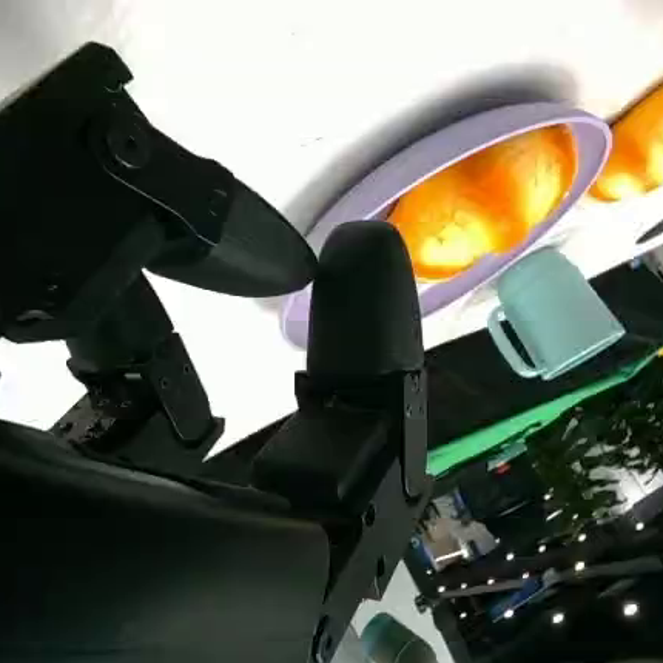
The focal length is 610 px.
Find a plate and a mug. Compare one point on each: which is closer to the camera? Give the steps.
Plate: pixel (355, 199), depth: about 25.0 cm
Mug: pixel (546, 316), depth: about 49.8 cm
Depths: 25.0 < 49.8
Answer: plate
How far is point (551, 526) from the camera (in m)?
3.785
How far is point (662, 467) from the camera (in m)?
3.482
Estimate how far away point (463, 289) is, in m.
0.413
